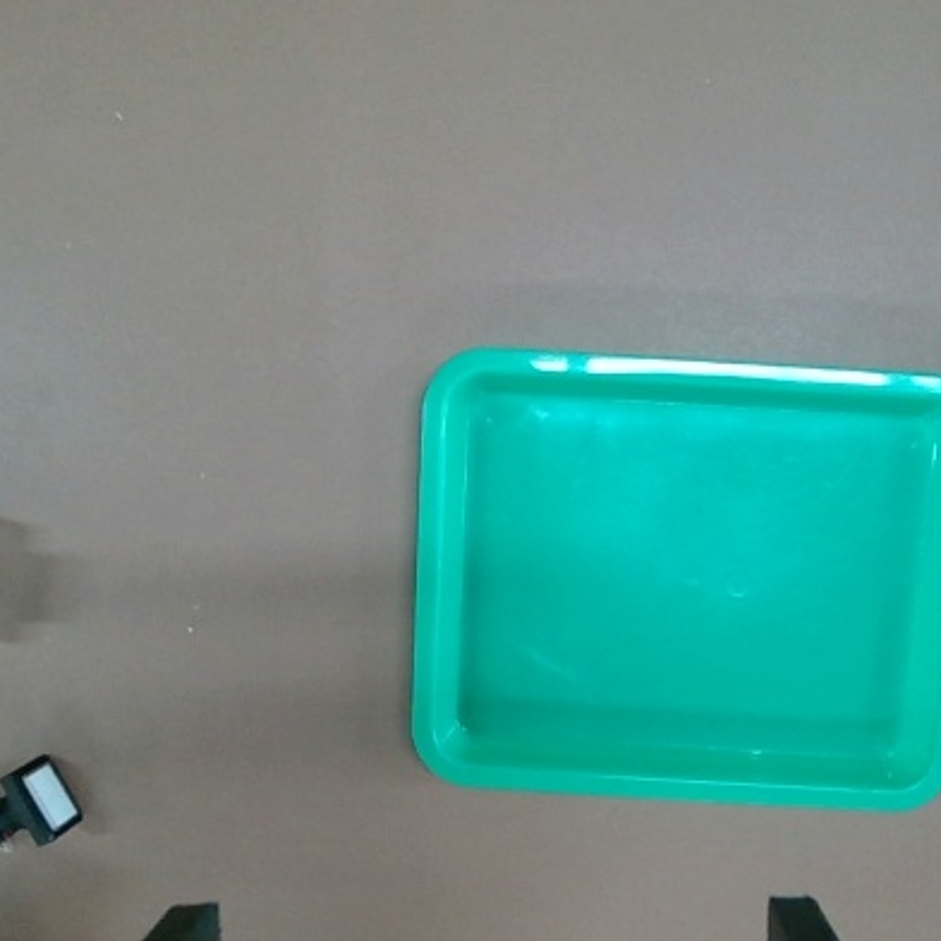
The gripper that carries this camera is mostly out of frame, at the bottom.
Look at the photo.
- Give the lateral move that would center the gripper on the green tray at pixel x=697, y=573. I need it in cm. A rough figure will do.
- right by 10cm
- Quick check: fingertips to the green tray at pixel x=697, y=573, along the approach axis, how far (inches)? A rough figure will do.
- 16in
